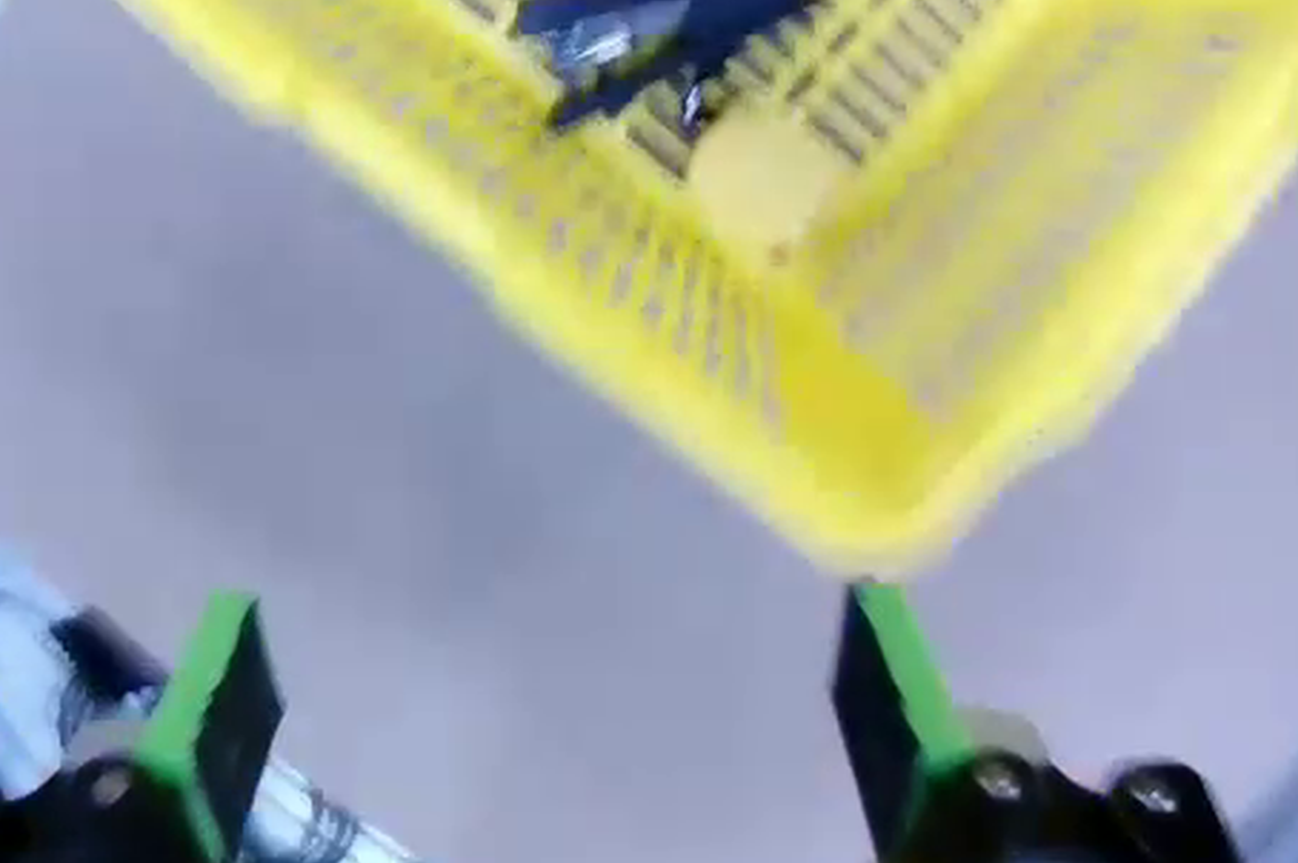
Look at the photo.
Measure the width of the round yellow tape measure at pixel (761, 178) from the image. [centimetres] 5.8
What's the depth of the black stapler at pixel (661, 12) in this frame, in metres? 0.385
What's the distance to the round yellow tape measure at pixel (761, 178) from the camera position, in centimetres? 43.0
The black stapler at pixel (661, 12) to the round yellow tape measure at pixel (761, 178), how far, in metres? 0.088
